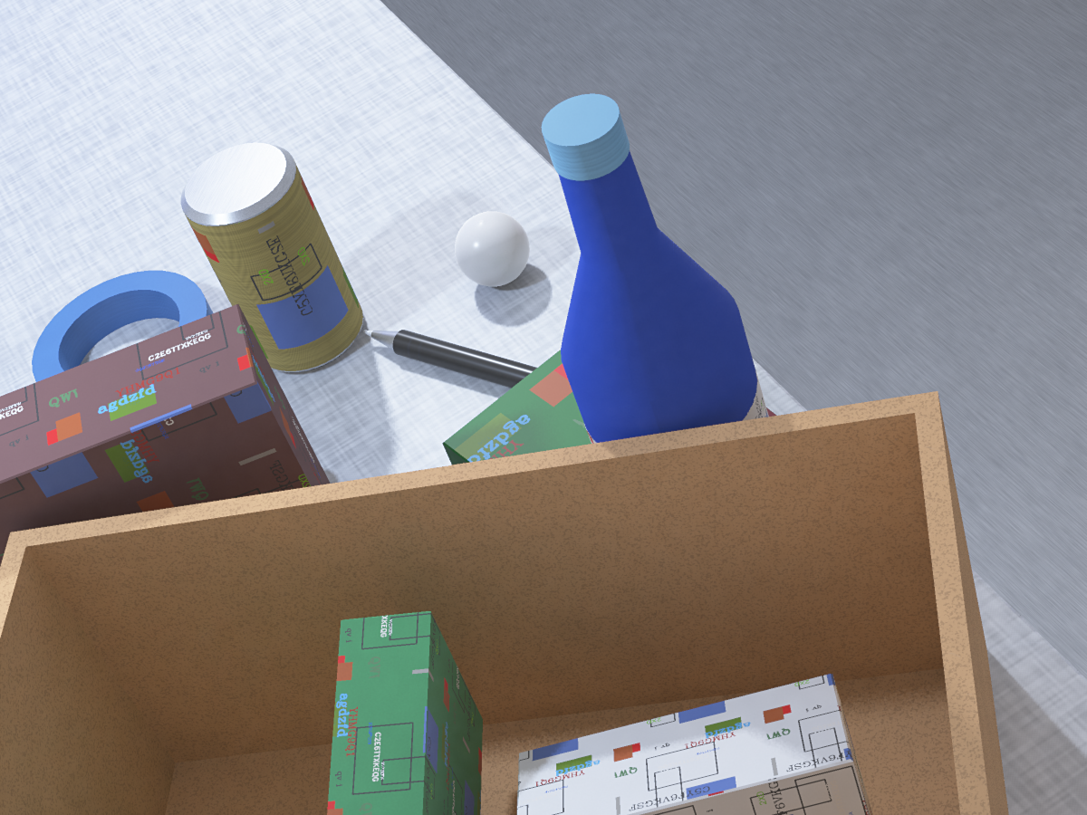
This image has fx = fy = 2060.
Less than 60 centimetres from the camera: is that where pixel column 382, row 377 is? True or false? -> false
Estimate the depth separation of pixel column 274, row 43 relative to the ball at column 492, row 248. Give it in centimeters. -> 27.0 centimetres
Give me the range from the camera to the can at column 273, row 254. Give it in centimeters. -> 111.4 centimetres
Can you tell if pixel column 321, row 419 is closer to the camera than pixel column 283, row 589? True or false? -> false
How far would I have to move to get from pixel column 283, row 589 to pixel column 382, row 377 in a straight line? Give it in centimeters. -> 27.6 centimetres
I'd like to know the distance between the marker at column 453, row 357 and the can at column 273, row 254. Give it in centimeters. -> 11.3 centimetres
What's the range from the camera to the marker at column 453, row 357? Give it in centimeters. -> 113.4 centimetres
